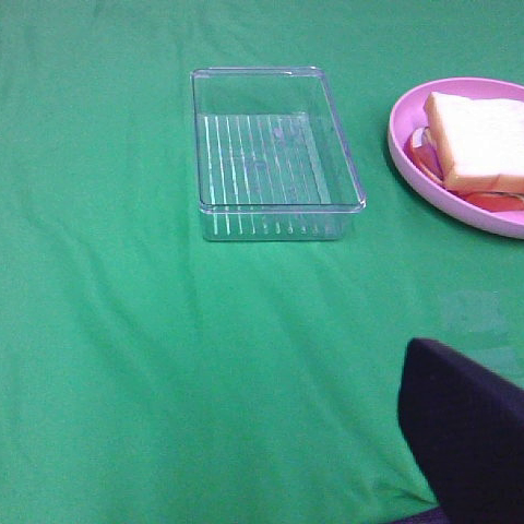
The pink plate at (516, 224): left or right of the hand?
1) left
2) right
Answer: 2
